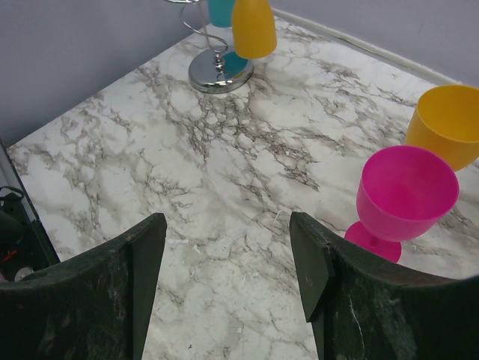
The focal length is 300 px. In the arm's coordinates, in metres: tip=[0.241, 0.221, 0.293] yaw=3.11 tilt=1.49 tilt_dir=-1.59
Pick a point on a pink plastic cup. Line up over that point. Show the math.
Pink plastic cup: pixel (408, 189)
Spot straight below the gripper: (265, 319)
Error right in the image ~ 0.173 m
Error up in the image ~ 0.105 m
Image right, in the arm's axes = (cos(yaw), sin(yaw)) = (cos(3.11), sin(3.11)) = (-1.000, 0.032)
Image up, in the arm's axes = (-sin(yaw), cos(yaw)) = (-0.032, -1.000)
Move = error right * image right + error up * image up = 0.173 * (-1.000, 0.032) + 0.105 * (-0.032, -1.000) = (-0.176, -0.099) m
Goal = tip + move = (0.241, 0.221) + (-0.176, -0.099) = (0.065, 0.122) m
Length of the move = sqrt((-0.176)**2 + (-0.099)**2) = 0.202 m
Lined up before the move (within 0.02 m)? 0.202 >= 0.02, so no
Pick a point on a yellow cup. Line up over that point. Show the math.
Yellow cup: pixel (444, 123)
Spot straight below the gripper: (265, 319)
Error right in the image ~ 0.232 m
Error up in the image ~ 0.176 m
Image right, in the arm's axes = (cos(yaw), sin(yaw)) = (cos(3.11), sin(3.11)) = (-1.000, 0.032)
Image up, in the arm's axes = (-sin(yaw), cos(yaw)) = (-0.032, -1.000)
Move = error right * image right + error up * image up = 0.232 * (-1.000, 0.032) + 0.176 * (-0.032, -1.000) = (-0.238, -0.169) m
Goal = tip + move = (0.241, 0.221) + (-0.238, -0.169) = (0.003, 0.052) m
Length of the move = sqrt((-0.238)**2 + (-0.169)**2) = 0.292 m
Lined up before the move (within 0.02 m)? 0.292 >= 0.02, so no
